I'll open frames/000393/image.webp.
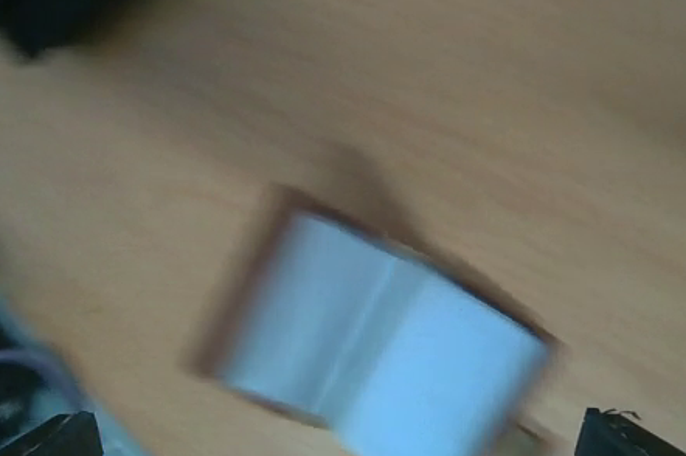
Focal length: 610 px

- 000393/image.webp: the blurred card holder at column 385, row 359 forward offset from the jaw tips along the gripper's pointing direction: 7 in
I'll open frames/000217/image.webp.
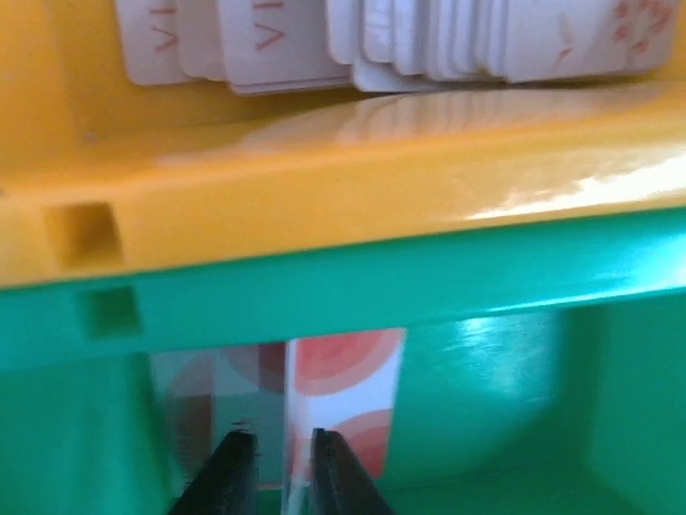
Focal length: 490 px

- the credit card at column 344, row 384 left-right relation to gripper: right
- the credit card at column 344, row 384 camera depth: 6 in
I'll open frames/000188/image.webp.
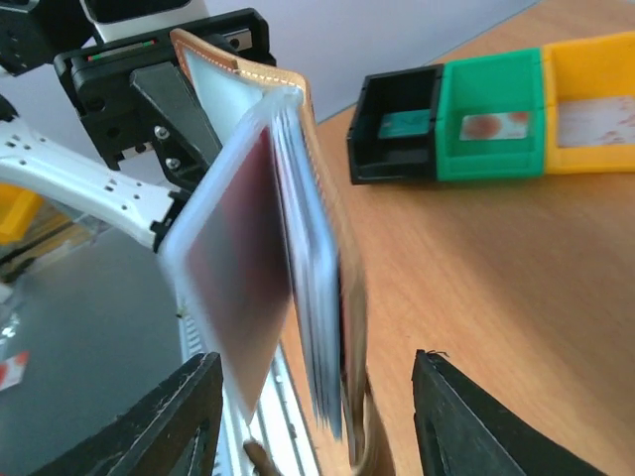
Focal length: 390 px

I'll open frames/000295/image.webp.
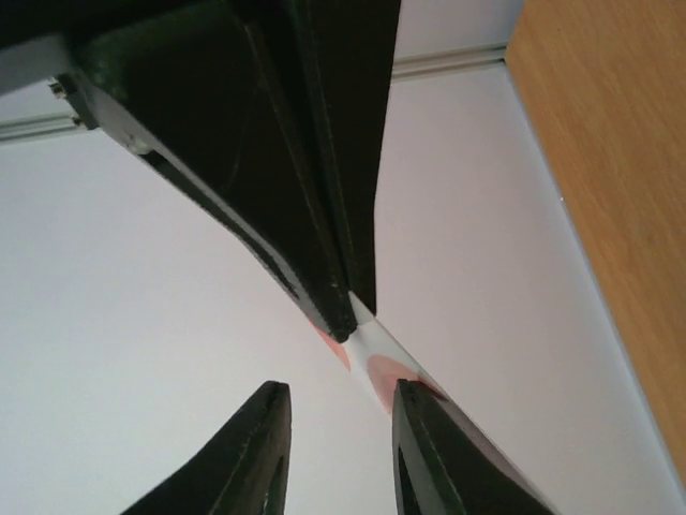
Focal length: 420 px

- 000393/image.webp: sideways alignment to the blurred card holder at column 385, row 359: right: 1 in
